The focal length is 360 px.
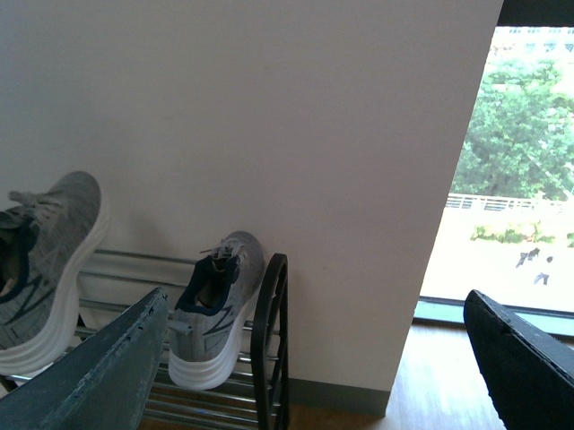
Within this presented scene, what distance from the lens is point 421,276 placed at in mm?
610

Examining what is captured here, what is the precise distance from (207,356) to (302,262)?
267mm

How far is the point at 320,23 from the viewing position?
420 millimetres

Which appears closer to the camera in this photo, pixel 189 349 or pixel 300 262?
pixel 189 349

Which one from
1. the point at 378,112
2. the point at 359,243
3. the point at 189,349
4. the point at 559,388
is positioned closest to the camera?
the point at 559,388

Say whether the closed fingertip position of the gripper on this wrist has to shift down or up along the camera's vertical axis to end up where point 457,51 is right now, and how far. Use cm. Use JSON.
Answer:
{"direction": "up", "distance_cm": 21.8}

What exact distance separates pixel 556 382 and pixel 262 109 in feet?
1.522

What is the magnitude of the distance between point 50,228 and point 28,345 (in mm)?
127

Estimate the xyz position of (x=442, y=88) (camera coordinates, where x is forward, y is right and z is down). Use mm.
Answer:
(438, 192, -162)

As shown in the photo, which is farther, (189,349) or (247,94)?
(247,94)

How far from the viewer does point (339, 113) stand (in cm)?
47.4

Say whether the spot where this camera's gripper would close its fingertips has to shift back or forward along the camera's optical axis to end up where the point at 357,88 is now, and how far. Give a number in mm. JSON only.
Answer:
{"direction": "forward", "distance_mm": 353}

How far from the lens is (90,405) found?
0.066m

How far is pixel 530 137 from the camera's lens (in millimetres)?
924

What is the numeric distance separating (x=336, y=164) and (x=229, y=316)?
258 millimetres

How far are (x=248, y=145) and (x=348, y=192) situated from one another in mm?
163

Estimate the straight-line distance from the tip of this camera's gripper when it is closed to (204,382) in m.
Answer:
0.353

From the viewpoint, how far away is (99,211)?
499 millimetres

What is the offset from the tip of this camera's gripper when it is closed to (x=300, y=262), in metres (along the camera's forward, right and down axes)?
(0.521, 0.016, 0.052)

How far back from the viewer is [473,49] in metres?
0.409

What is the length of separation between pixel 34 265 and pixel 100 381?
1.286 ft

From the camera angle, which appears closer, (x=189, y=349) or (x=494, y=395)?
(x=494, y=395)

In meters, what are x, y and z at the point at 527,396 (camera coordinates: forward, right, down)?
(0.076, 0.052, 0.038)

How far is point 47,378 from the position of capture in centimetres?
6.4

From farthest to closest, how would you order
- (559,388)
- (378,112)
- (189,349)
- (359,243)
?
1. (359,243)
2. (378,112)
3. (189,349)
4. (559,388)

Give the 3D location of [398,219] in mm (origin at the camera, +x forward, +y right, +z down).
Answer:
(555, 173, 1)

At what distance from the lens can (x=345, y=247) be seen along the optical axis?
0.595 m
